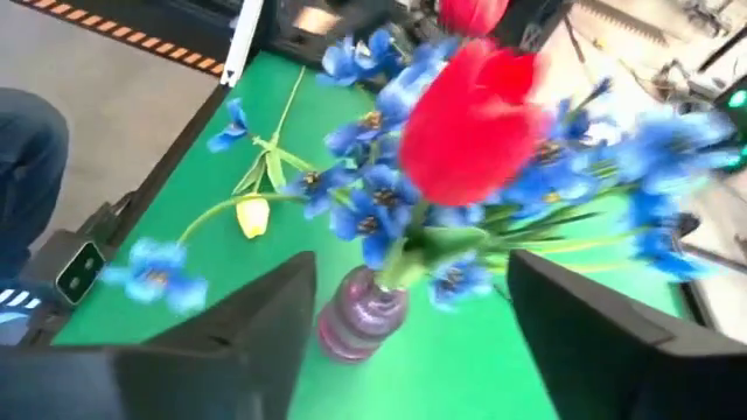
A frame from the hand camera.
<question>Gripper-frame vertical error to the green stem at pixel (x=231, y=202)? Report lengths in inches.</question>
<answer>You'd move 3in down.</answer>
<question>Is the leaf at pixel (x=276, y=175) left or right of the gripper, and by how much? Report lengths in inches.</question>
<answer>From here, 5in left.</answer>
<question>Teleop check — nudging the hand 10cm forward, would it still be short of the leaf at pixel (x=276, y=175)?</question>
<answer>Yes</answer>
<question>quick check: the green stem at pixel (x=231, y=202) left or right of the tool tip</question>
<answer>Left, I think.</answer>
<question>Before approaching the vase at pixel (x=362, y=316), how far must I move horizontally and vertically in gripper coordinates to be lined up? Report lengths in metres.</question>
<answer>The gripper should go 0.02m left and 0.12m down.</answer>
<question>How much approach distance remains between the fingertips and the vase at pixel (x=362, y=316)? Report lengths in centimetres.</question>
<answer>Approx. 15cm.</answer>
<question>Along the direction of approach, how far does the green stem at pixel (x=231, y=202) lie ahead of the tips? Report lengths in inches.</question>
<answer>12in or so.</answer>
